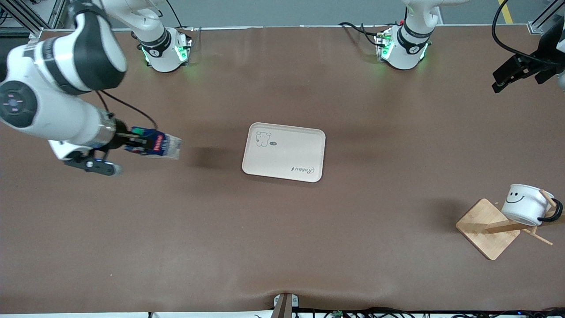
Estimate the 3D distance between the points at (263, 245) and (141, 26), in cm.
89.9
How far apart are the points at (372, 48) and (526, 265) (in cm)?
100.6
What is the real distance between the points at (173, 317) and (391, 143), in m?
0.994
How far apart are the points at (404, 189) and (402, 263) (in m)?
0.264
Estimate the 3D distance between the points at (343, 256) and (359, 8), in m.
2.194
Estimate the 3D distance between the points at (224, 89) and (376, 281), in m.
0.939
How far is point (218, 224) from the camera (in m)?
1.051
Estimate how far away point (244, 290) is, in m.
0.963
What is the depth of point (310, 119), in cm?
119.1
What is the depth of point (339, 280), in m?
0.972
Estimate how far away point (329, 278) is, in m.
0.976
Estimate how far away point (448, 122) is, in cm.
117.4
